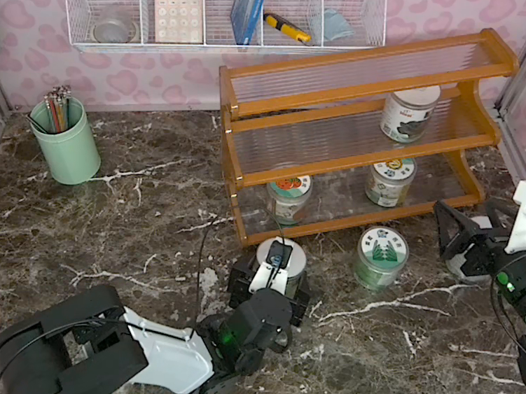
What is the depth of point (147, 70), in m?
1.193
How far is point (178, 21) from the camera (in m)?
0.966
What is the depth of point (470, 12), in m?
1.081
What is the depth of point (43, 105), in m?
1.013
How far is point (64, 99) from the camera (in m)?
1.015
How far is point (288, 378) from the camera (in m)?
0.848
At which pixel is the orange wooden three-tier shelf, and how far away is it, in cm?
(356, 136), 112.4 cm
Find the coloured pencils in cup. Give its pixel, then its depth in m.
(57, 101), 1.002 m
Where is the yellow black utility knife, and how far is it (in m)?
(283, 26), 0.970 m
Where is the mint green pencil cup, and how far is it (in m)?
(71, 156), 1.035 m
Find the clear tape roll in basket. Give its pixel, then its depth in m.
(118, 29), 0.960 m
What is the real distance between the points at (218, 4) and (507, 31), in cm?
62.1
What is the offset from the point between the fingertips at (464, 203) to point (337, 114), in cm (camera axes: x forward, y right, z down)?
22.7, -13.5, -14.3
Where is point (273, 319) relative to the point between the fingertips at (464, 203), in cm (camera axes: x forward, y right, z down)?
-8.9, -28.1, 13.8
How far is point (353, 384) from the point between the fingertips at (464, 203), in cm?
34.1
